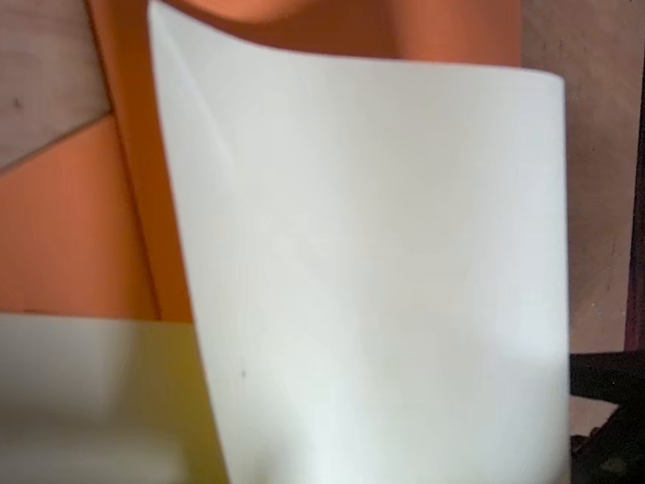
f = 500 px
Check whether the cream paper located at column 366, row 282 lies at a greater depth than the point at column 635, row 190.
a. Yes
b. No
b
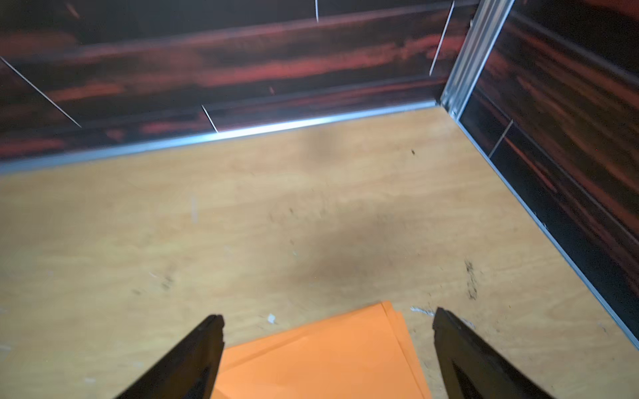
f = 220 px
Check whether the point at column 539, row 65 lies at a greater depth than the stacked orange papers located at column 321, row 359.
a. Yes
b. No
a
